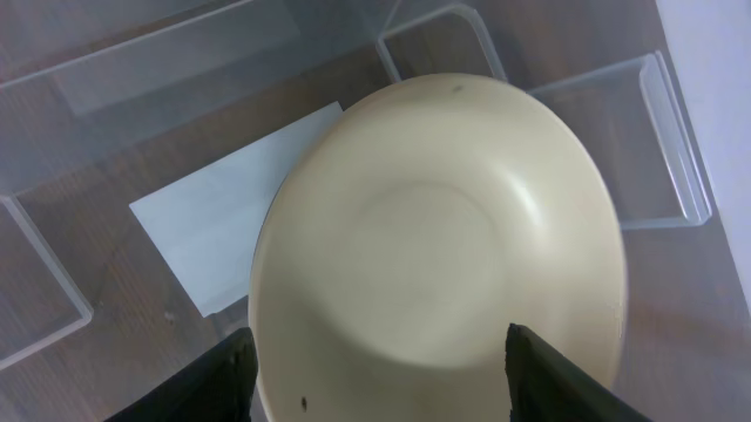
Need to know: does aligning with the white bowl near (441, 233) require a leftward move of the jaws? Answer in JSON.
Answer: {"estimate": false}
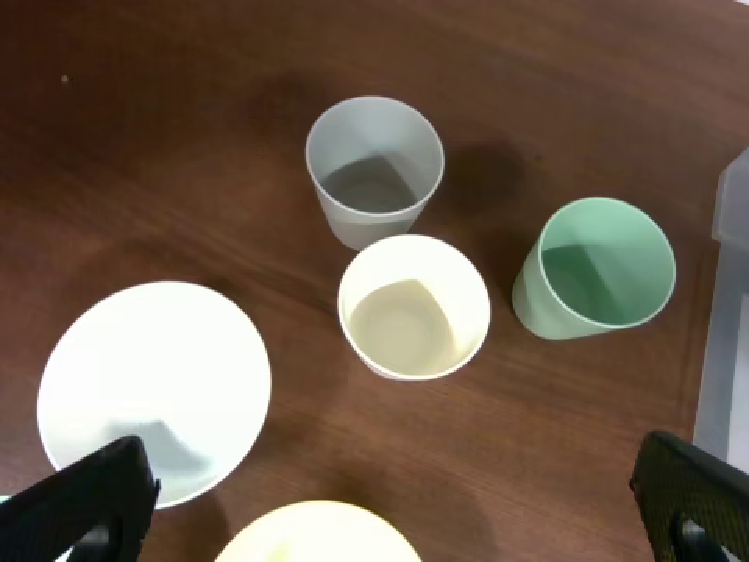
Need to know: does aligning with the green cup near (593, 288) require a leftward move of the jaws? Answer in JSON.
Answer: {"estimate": false}
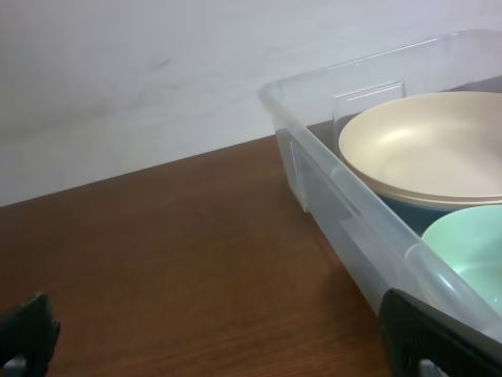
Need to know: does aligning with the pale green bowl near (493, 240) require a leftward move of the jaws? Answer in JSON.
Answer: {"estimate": false}
